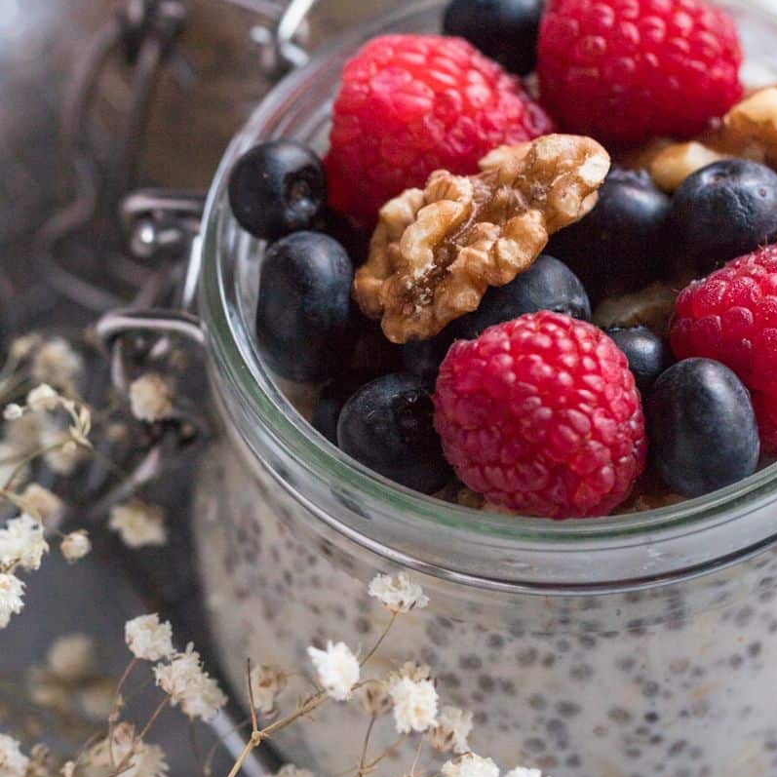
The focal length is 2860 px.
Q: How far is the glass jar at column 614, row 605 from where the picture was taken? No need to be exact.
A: Estimated at 13 inches.
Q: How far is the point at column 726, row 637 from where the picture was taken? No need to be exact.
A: Estimated at 13 inches.
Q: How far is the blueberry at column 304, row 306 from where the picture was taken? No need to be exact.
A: Estimated at 13 inches.
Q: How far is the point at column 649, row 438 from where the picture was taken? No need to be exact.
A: Estimated at 12 inches.
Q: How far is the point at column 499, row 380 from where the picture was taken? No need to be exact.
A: Estimated at 12 inches.
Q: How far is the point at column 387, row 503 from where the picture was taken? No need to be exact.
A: Estimated at 12 inches.
